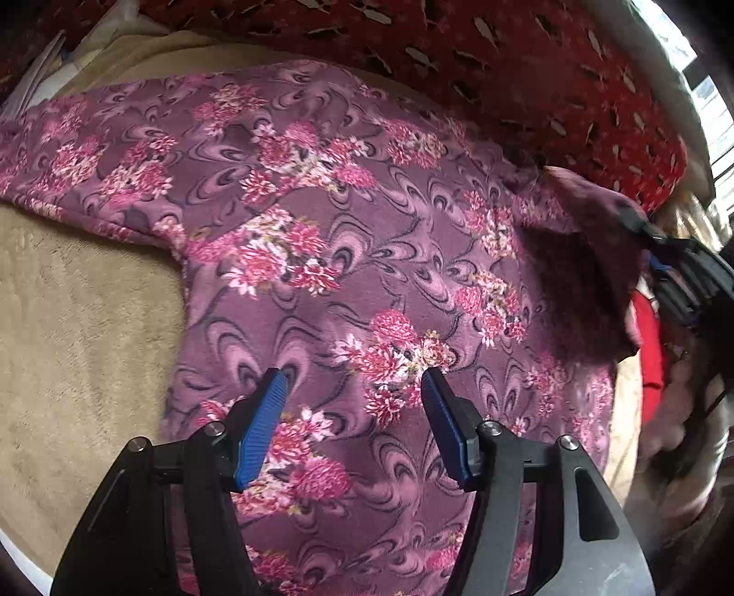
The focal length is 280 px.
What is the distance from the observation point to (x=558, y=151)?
316 millimetres

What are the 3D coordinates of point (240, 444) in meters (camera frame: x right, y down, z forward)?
(-0.034, 0.042, 0.069)

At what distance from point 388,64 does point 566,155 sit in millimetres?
313

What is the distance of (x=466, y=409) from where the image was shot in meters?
0.086

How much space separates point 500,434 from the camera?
6.9cm

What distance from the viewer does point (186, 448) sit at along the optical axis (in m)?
0.061

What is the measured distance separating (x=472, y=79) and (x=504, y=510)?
1.352 feet

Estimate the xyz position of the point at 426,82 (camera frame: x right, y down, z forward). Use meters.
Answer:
(0.089, -0.285, 0.275)

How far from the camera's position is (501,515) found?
4.1 cm

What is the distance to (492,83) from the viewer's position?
25.2 cm

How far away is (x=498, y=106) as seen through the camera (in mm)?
282

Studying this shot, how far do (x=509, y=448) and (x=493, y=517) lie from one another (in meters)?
0.026

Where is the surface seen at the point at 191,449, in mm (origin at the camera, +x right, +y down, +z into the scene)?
(-48, 42, 61)

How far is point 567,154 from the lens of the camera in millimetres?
313

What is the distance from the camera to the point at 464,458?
0.218 ft
